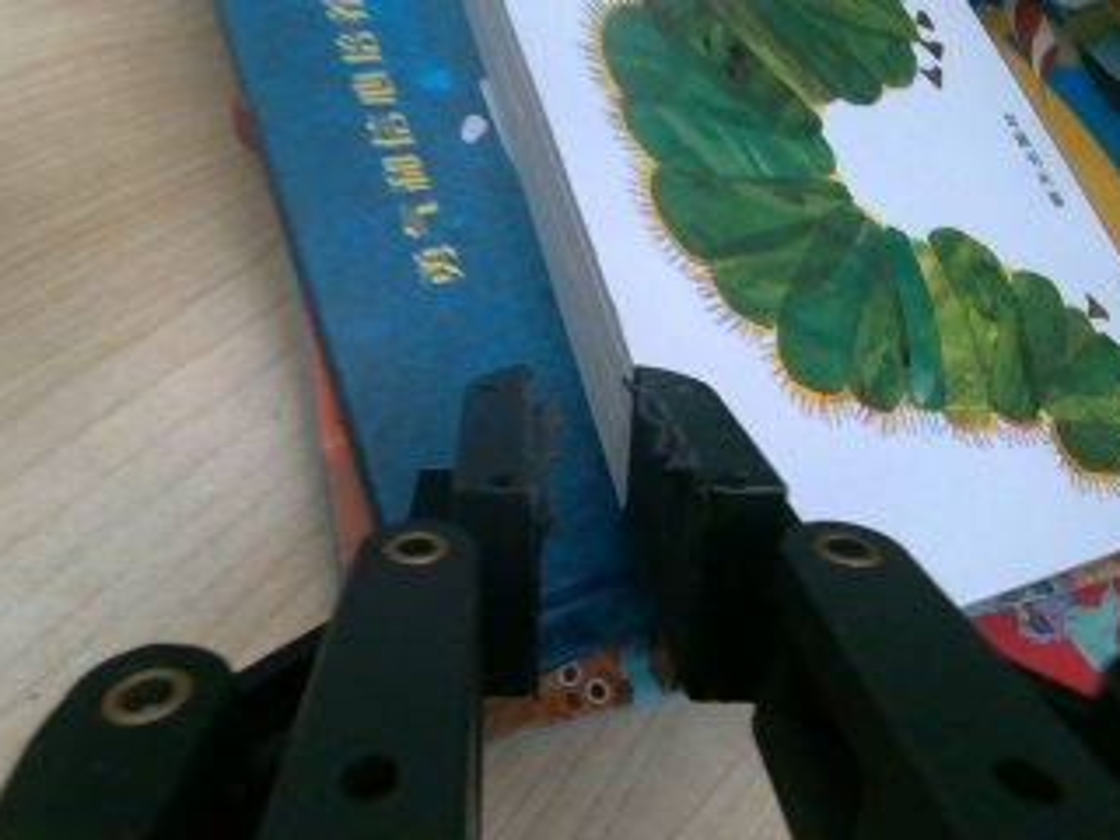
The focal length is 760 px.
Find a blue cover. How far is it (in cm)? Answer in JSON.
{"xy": [418, 257], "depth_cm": 12.8}
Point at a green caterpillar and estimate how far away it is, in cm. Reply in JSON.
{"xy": [911, 327], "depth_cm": 13.1}
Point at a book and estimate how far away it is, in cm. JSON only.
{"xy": [831, 239], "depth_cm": 13.4}
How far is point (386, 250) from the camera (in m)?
0.127
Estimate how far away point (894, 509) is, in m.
0.107
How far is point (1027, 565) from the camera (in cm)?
11.3
